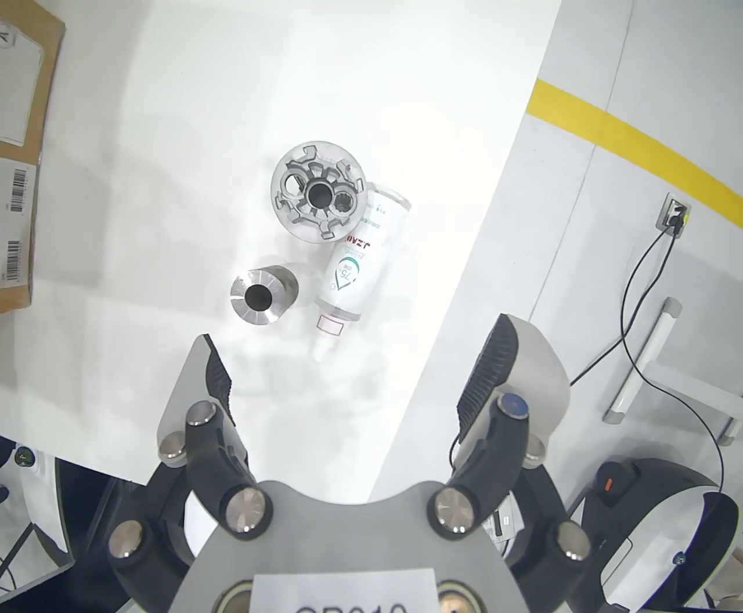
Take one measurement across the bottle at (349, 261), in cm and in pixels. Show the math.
Actual span ≈ 3.9 cm
Opposite edges: (332, 253), (380, 275)
Apparent span = √((380 − 332)² + (275 − 253)²) = 53 px
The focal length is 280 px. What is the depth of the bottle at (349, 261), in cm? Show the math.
Depth = focal length × actual span / apparent span = 280 × 3.9 / 53 = 20.6 cm
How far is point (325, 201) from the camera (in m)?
0.17
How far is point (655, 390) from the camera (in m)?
1.01
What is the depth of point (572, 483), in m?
1.07
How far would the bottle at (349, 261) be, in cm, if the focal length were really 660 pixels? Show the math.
Depth = focal length × actual span / apparent span = 660 × 3.9 / 53 = 48.6 cm
